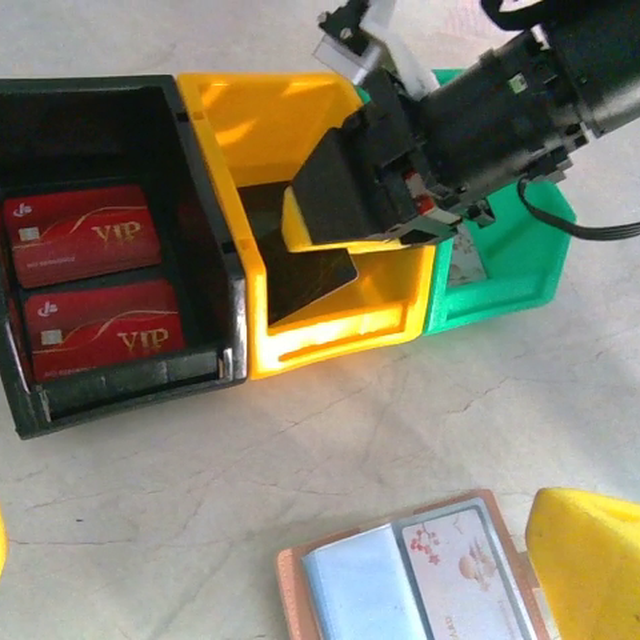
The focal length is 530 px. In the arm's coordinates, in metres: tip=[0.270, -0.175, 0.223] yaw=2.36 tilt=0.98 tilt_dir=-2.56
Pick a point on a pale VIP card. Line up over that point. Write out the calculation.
Pale VIP card: pixel (464, 580)
Where the gripper would land: (149, 575)
Error right in the picture ≈ 0.174 m
Error up in the picture ≈ -0.003 m
Picture right, in the arm's axes = (cos(yaw), sin(yaw)) = (cos(2.36), sin(2.36)) = (-0.710, 0.704)
Picture up, in the arm's axes = (-sin(yaw), cos(yaw)) = (-0.704, -0.710)
Move = error right × picture right + error up × picture up = 0.174 × (-0.710, 0.704) + (-0.003) × (-0.704, -0.710) = (-0.121, 0.125) m
New position = tip + move = (0.270, -0.175) + (-0.121, 0.125) = (0.149, -0.050) m
Distance to move = √((-0.121)² + 0.125²) = 0.174 m
Already lined up (within 0.02 m)? 0.174 ≥ 0.02, so no
